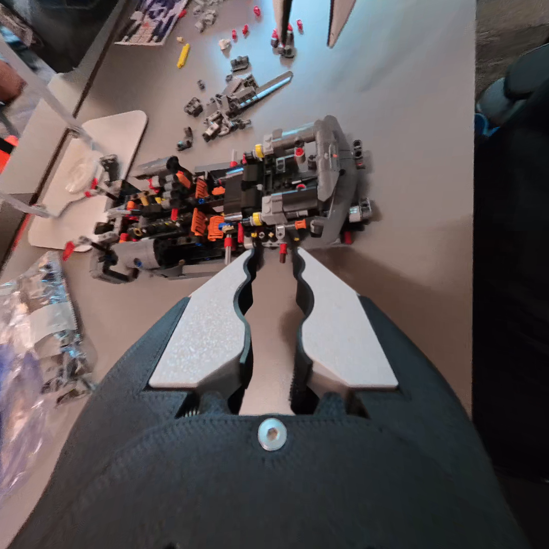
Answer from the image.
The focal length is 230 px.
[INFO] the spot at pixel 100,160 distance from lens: 31.2 centimeters.
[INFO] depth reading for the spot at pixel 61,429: 23.2 centimeters.
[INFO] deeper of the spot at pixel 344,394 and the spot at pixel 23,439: The spot at pixel 23,439.
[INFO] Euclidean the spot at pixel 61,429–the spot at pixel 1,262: 31.0 centimeters.
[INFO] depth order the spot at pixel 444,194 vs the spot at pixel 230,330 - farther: The spot at pixel 444,194.
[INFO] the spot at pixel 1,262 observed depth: 36.5 centimeters.
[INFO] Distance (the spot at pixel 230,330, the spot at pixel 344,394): 4.0 centimeters.
